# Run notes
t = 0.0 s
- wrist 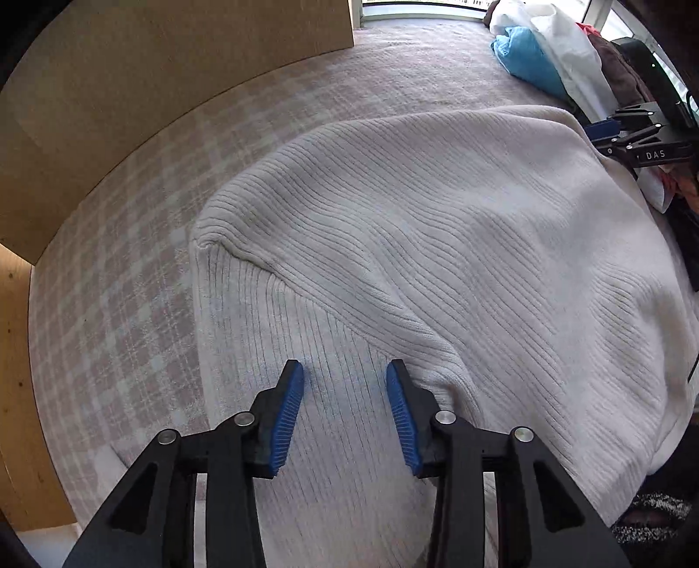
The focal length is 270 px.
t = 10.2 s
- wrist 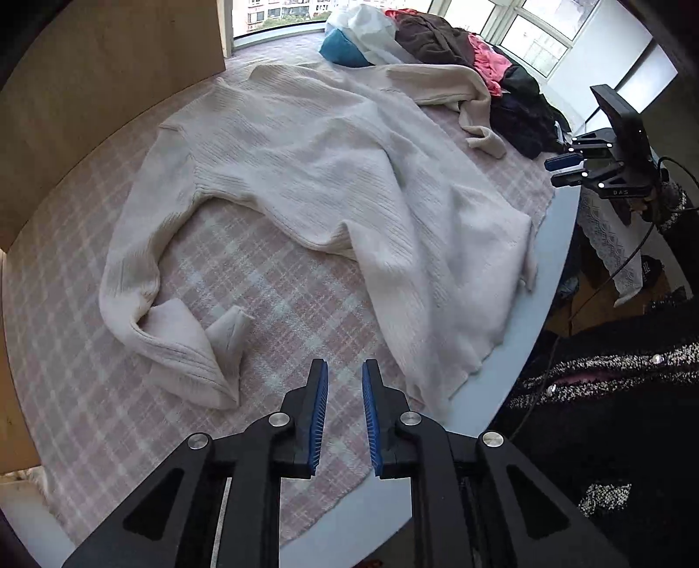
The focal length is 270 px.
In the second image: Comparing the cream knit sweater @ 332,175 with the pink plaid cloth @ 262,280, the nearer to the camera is the pink plaid cloth.
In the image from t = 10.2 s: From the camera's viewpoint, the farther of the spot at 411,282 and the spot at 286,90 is the spot at 286,90.
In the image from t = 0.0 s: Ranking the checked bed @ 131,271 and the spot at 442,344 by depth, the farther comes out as the checked bed @ 131,271.
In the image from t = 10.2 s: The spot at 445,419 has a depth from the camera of 8.5 inches.
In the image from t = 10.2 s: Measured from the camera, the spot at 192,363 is 6.4 inches away.
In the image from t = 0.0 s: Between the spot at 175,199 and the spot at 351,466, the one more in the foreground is the spot at 351,466.
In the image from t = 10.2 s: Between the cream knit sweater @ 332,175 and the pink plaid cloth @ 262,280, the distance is 5.4 inches.
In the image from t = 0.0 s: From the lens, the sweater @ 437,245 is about 5.1 inches away.
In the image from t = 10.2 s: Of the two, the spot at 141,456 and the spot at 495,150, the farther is the spot at 495,150.
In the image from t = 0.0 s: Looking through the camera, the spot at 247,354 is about 4.9 inches away.
